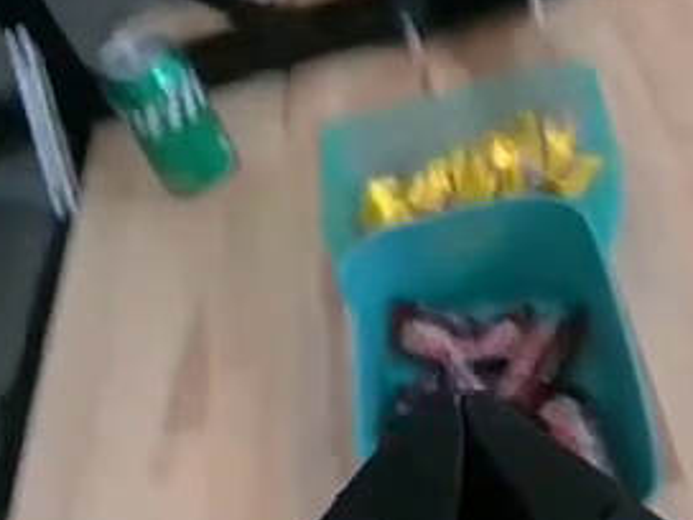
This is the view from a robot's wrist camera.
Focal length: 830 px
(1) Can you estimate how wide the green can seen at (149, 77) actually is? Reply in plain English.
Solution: The green can seen at (149, 77) measures 60mm across.
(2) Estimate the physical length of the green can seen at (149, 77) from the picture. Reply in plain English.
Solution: The overall length of the green can seen at (149, 77) works out to 133mm.
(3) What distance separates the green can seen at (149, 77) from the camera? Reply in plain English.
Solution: Seen from the camera, the green can seen at (149, 77) lies at a depth of 583mm.
